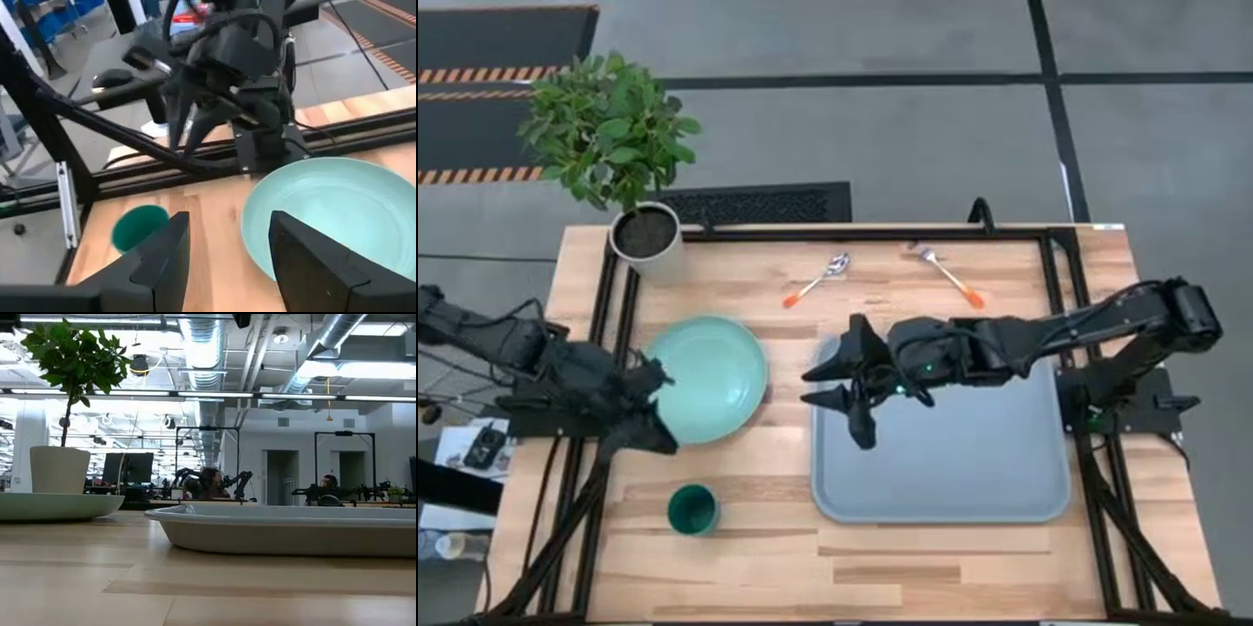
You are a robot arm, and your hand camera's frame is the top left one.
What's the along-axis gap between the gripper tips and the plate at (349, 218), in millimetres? About 295 millimetres
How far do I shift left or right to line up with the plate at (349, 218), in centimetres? Right by 20.2 centimetres
